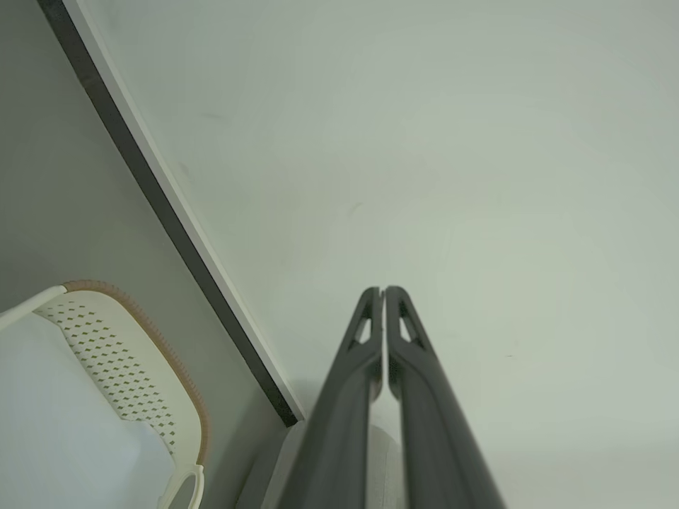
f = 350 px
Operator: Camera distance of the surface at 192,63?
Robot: 22 in
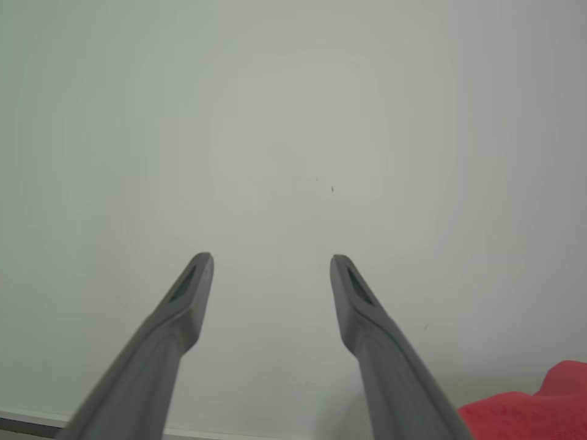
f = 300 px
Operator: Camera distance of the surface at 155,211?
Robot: 21 in
